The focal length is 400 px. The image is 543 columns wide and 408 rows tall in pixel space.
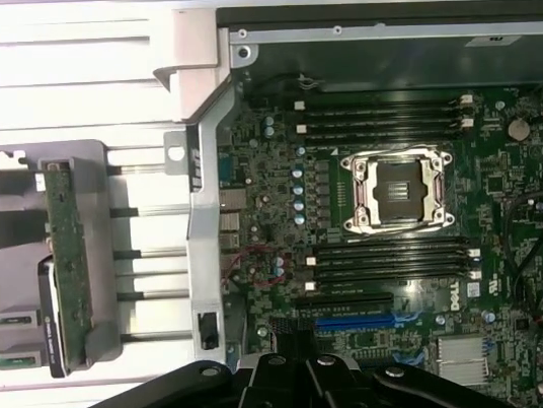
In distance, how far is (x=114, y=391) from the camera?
37.7 cm

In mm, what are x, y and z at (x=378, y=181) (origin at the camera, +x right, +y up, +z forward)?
(96, 20, 358)

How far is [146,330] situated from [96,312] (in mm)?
48

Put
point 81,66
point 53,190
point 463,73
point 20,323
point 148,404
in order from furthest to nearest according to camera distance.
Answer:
point 81,66 > point 20,323 > point 463,73 > point 53,190 > point 148,404

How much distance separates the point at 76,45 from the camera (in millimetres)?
372

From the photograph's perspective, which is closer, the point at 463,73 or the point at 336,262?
the point at 463,73

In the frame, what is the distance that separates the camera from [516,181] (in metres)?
0.363

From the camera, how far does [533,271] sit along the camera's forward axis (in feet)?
1.191

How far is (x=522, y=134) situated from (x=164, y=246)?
34.4 cm

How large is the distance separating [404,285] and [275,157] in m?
0.166

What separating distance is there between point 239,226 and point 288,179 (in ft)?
0.202

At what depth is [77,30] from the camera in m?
0.372

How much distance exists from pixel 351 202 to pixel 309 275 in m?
0.075

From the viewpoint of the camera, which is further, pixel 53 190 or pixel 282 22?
pixel 53 190

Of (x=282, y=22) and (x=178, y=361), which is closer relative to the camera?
(x=282, y=22)

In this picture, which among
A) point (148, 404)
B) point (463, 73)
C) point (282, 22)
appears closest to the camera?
point (148, 404)

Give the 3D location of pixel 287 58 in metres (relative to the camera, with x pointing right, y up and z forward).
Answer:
(0.009, 0.087, 0.240)

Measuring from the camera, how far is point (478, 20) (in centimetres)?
21.2

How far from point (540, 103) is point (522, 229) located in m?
0.118

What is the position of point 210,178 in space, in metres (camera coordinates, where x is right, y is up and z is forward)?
(-0.034, 0.014, 0.224)

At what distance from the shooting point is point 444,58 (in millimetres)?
270

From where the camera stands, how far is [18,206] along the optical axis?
36.6 cm

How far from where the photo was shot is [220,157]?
355 millimetres
